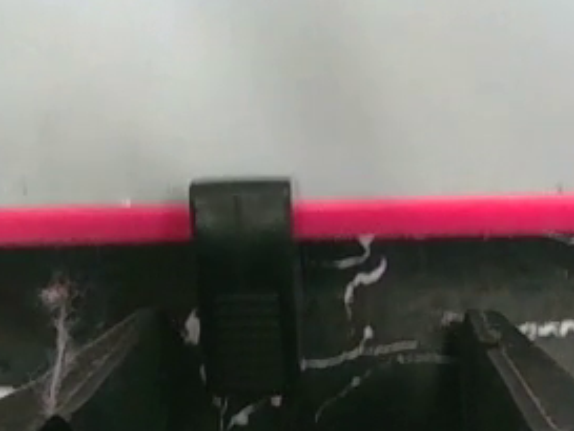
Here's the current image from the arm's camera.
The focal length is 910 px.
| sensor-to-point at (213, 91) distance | 115 mm. |
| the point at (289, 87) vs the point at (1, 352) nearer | The point at (289, 87). |
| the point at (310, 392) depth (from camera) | 152 mm. |
